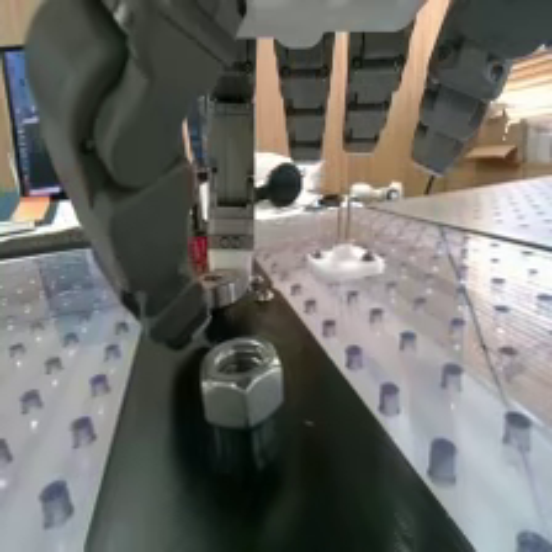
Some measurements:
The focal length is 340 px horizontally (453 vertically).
Input: What's the nut near (242, 380)'s width? Tell me briefly.
Output: Looks like 1.8 cm.
Input: Which would the camera see as farther away: the nut near (242, 380) or the black-framed monitor near (38, 176)? Tell me briefly.
Output: That's the black-framed monitor.
